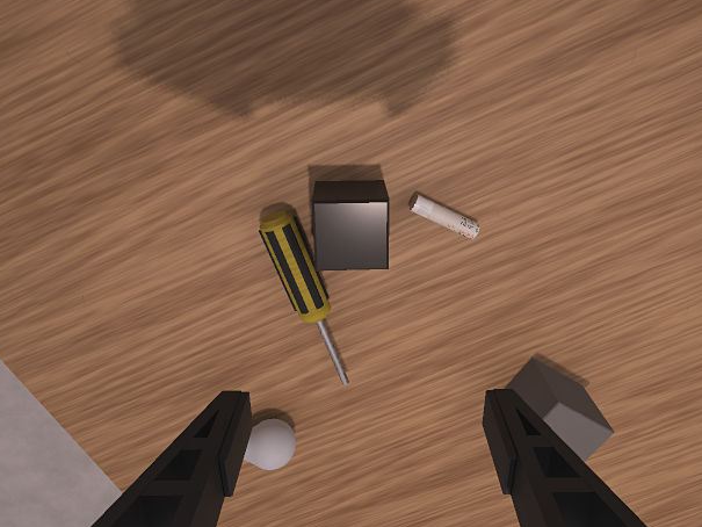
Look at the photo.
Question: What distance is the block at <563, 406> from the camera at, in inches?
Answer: Around 12.0 inches.

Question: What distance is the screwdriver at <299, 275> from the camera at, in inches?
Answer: Around 11.6 inches.

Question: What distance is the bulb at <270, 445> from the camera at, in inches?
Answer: Around 13.4 inches.

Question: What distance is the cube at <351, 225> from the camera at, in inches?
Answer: Around 10.3 inches.

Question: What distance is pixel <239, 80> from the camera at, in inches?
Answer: Around 10.6 inches.

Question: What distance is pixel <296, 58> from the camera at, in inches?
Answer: Around 10.4 inches.

